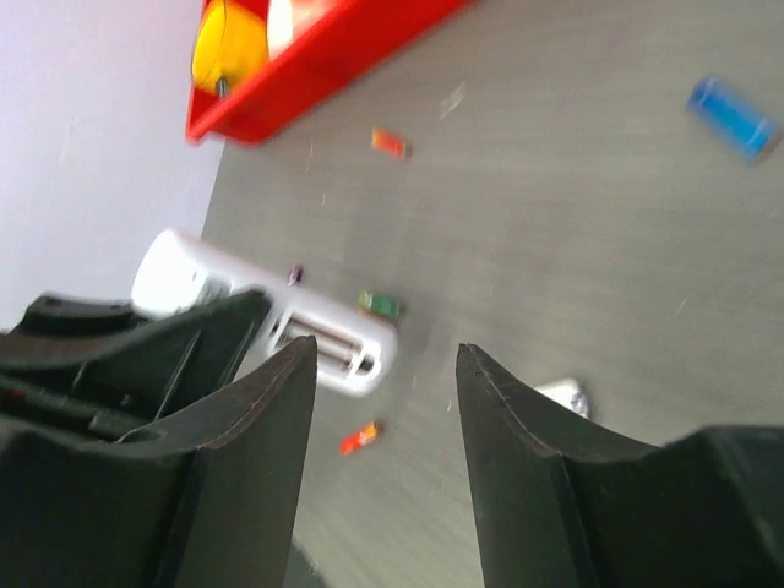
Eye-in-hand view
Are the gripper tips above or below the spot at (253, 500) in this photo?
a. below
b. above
b
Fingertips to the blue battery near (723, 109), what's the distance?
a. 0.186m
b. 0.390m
a
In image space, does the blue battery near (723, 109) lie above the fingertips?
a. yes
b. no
a
